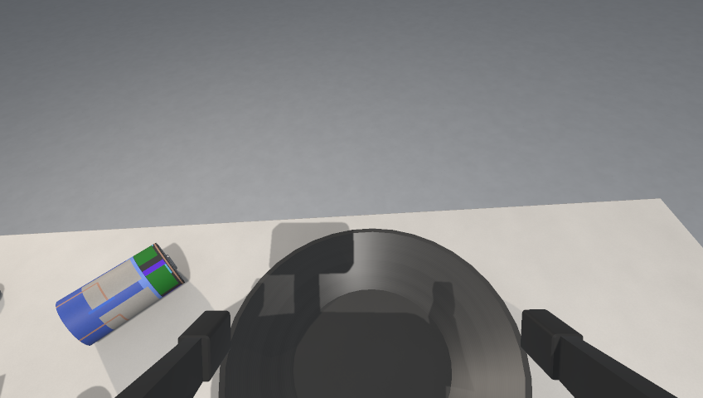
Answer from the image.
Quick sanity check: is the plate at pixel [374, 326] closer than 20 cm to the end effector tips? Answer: Yes.
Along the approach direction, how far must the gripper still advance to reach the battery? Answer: I'd say 9.0 cm.
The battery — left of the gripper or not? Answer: Yes.
